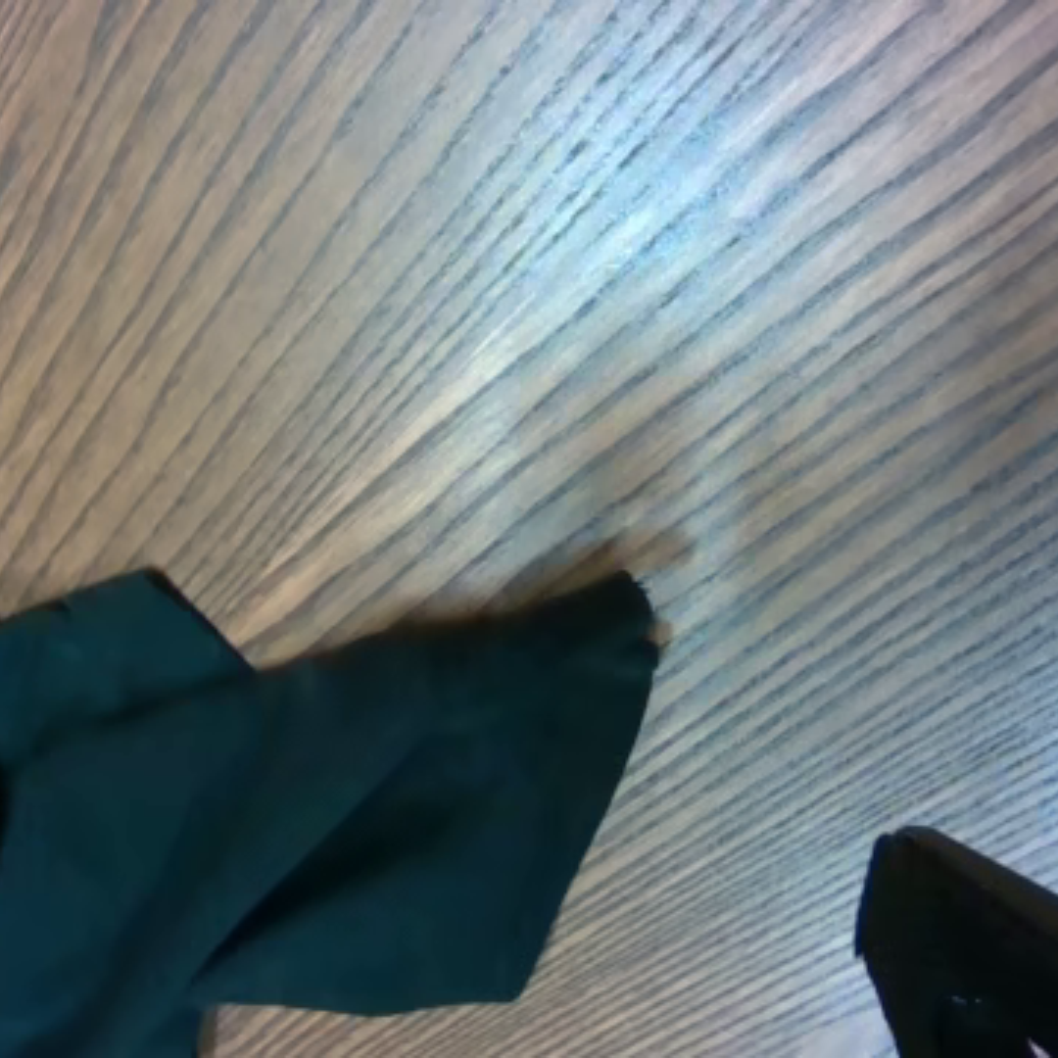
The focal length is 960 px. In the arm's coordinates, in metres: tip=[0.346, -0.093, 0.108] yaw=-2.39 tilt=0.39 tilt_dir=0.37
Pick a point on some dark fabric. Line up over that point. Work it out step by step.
Dark fabric: pixel (286, 836)
Going straight down, the gripper lands at: (616, 546)
Gap right in the image: about -0.070 m
Gap up in the image: about -0.077 m
Image right, in the arm's axes = (cos(yaw), sin(yaw)) = (cos(-2.39), sin(-2.39)) = (-0.731, -0.683)
Image up, in the arm's axes = (-sin(yaw), cos(yaw)) = (0.683, -0.731)
Move = gap right * image right + gap up * image up = -0.070 * (-0.731, -0.683) + (-0.077) * (0.683, -0.731) = (-0.001, 0.104) m
Target = tip + move = (0.346, -0.093) + (-0.001, 0.104) = (0.345, 0.011) m
Length of the move = sqrt((-0.001)^2 + 0.104^2) = 0.104 m
Lined up to begin with (within 0.02 m)? 0.104 >= 0.02, so no
